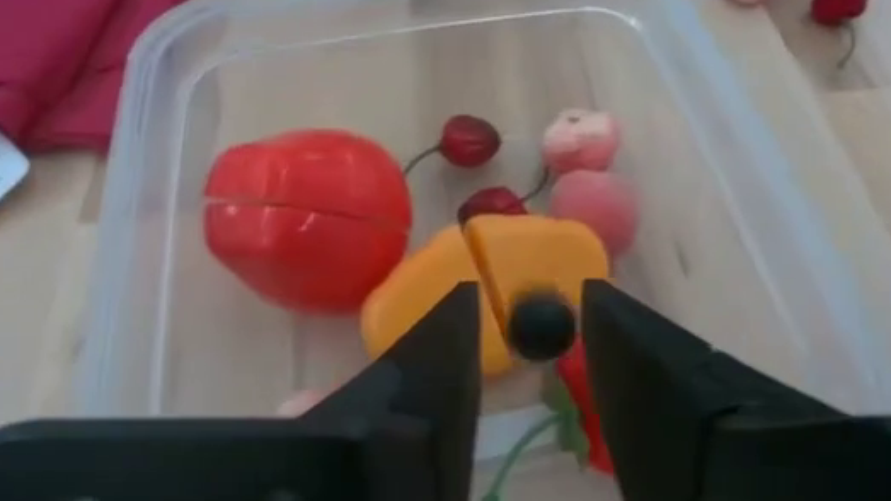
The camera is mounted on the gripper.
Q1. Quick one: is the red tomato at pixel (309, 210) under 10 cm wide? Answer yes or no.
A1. Yes.

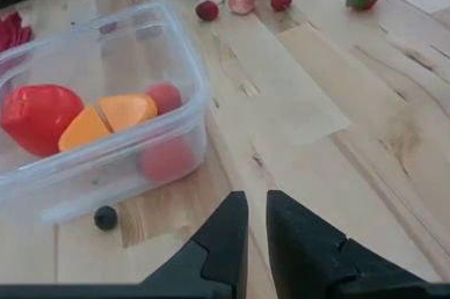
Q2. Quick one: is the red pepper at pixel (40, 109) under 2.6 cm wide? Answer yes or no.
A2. No.

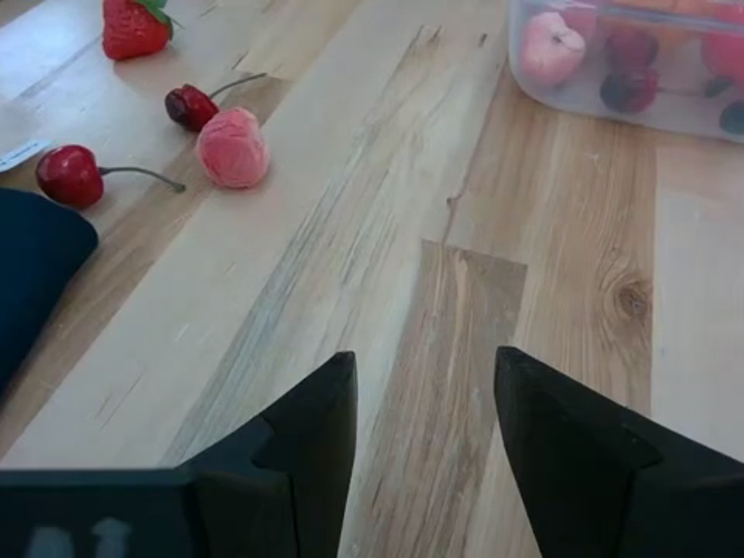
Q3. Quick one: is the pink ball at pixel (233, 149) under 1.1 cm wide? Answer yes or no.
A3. No.

